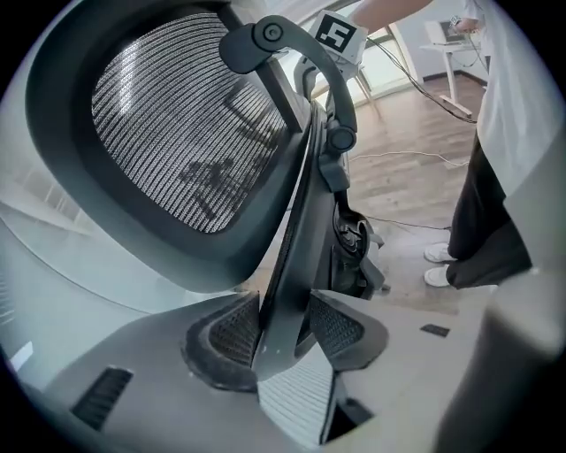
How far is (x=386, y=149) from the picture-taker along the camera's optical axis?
46.01 inches

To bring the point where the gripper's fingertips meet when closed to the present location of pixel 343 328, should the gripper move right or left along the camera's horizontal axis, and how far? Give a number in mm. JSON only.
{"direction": "right", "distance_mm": 32}

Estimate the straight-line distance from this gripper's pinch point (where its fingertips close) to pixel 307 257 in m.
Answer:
0.03

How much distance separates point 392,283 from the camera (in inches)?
29.23

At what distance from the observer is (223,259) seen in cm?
10.0

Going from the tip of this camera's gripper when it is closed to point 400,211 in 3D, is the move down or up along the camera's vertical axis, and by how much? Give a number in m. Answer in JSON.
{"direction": "up", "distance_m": 0.170}

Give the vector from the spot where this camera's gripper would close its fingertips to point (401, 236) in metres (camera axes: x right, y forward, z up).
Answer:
(0.886, 0.707, -0.033)

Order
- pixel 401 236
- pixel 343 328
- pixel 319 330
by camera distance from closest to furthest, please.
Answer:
1. pixel 343 328
2. pixel 319 330
3. pixel 401 236

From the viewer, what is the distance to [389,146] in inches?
45.18

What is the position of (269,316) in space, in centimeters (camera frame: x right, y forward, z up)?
(-1.2, 10.0, -7.7)

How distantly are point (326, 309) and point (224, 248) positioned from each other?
0.09 meters

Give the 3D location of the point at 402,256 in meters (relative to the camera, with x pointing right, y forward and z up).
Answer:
(0.869, 0.765, -0.225)

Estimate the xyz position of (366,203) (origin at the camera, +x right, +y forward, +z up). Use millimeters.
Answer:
(782, 1125, 209)

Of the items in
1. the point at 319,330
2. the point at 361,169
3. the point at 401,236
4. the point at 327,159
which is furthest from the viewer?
the point at 361,169

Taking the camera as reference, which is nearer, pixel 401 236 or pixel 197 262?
pixel 197 262

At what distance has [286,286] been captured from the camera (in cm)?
10.4

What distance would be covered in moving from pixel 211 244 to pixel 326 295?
0.328ft

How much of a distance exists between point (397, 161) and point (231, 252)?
1659 mm

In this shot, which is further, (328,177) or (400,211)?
(400,211)

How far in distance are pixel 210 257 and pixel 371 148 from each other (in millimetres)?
1919

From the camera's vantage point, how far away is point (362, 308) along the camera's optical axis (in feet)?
0.23

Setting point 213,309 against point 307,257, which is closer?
point 213,309

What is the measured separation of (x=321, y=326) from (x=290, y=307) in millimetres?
31

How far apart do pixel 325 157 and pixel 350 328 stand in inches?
5.98

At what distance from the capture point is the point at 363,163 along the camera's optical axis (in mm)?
1323

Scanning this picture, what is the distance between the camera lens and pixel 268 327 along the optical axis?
99mm

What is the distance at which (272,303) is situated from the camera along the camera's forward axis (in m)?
0.10
